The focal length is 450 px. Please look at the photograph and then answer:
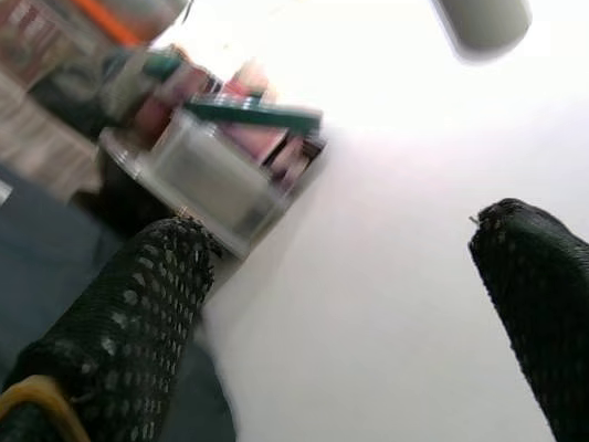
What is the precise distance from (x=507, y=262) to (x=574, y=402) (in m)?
0.026

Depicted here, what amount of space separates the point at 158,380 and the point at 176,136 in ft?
2.741

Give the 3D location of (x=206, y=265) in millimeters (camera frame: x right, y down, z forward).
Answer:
(-19, 10, 96)

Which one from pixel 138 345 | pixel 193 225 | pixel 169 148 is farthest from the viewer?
pixel 169 148

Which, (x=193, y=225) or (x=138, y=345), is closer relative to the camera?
(x=138, y=345)

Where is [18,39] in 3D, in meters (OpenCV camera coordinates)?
(-0.648, -0.427, 1.039)

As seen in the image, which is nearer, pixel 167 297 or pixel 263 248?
pixel 167 297

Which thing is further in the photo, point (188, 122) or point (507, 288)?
point (188, 122)

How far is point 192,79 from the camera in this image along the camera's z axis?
1.217m

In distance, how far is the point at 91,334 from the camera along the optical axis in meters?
0.062

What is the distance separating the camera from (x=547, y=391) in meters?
0.073

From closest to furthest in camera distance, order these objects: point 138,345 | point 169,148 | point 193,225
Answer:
point 138,345
point 193,225
point 169,148

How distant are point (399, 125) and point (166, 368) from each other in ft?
2.591

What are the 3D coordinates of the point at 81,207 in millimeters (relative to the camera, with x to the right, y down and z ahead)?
(-412, -27, 862)

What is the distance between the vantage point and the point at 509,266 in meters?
0.082

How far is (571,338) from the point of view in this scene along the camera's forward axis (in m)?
0.066

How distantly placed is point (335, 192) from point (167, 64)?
0.666m

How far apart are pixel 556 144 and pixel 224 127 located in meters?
0.601

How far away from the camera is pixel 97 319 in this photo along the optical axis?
63 millimetres

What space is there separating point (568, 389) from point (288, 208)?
2.720 feet

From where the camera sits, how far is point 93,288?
7.0cm

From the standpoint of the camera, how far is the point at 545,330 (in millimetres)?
72

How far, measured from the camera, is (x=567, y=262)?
7.1 cm
